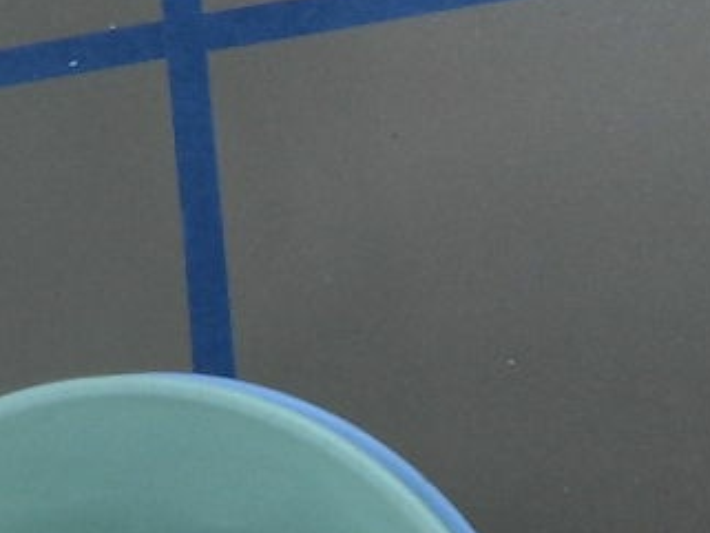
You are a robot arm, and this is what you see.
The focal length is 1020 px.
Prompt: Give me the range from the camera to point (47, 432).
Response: 185 millimeters.

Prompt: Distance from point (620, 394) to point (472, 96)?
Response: 78 millimeters.

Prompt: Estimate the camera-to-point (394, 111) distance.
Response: 245 millimeters.

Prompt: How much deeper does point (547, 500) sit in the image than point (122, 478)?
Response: 29 millimeters.

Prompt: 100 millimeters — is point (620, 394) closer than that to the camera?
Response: No.

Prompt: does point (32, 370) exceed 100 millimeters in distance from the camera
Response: Yes.

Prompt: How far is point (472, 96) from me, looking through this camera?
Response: 242 millimeters.

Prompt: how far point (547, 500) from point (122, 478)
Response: 91 millimeters.

